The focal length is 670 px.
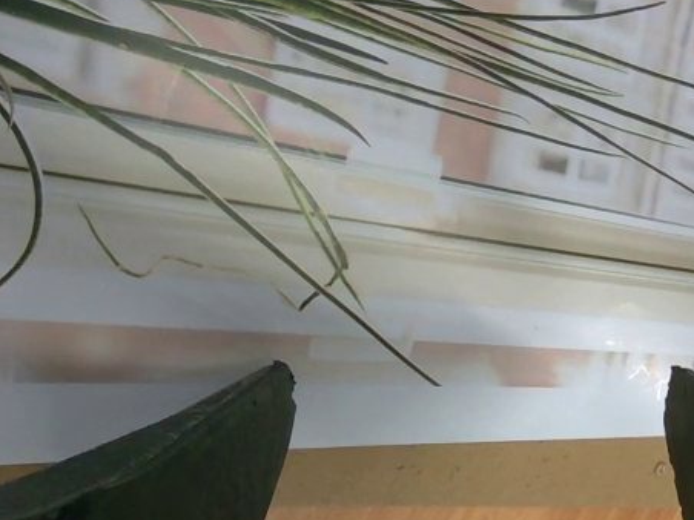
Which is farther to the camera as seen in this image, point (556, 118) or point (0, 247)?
point (556, 118)

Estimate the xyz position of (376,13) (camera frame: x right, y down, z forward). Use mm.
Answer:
(7, -55, 153)

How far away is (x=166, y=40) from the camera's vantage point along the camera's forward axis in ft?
0.461

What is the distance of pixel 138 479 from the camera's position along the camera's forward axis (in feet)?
0.291

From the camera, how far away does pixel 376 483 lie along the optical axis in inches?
6.74

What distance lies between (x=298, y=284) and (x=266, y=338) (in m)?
0.014

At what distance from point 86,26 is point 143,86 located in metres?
0.013

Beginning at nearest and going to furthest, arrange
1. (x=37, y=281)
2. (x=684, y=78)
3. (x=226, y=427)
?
(x=226, y=427) < (x=37, y=281) < (x=684, y=78)

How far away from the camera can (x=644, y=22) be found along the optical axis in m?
0.177

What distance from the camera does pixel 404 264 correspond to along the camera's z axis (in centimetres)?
16.3

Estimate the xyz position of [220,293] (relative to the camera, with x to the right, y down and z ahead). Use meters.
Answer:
(-0.026, 0.008, 0.150)

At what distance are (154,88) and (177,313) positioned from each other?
0.149ft

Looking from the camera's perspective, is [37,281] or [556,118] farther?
[556,118]

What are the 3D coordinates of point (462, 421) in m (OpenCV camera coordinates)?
(0.032, 0.044, 0.176)

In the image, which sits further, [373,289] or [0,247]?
[373,289]

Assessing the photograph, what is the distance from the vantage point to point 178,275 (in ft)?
0.482

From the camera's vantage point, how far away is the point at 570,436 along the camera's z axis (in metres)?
0.191

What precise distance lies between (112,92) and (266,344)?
0.194ft

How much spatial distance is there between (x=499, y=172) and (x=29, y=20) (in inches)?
4.04

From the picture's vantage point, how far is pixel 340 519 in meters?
0.169

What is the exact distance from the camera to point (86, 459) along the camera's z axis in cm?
9.8

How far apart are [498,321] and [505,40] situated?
0.236 ft

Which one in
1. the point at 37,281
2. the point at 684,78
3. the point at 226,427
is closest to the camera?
the point at 226,427
